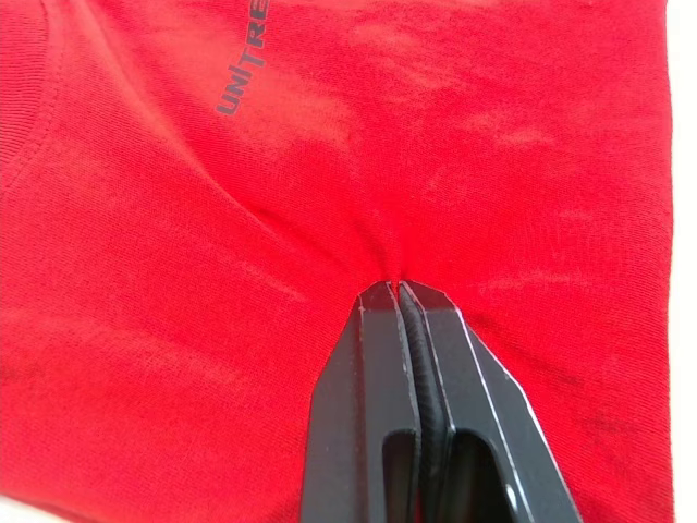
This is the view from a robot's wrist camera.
more remote of the surface at (x=382, y=381) and the surface at (x=115, y=363) = surface at (x=115, y=363)
deeper object, the surface at (x=606, y=505) vs the surface at (x=355, y=41) = surface at (x=355, y=41)
shallower of the surface at (x=626, y=461) and the surface at (x=410, y=235) = surface at (x=626, y=461)
the t-shirt @ (x=327, y=163) depth value (m) = 0.107
depth at the surface at (x=442, y=284) (m) = 0.097
the surface at (x=606, y=505)–the t-shirt @ (x=327, y=163) distance (m) = 0.090
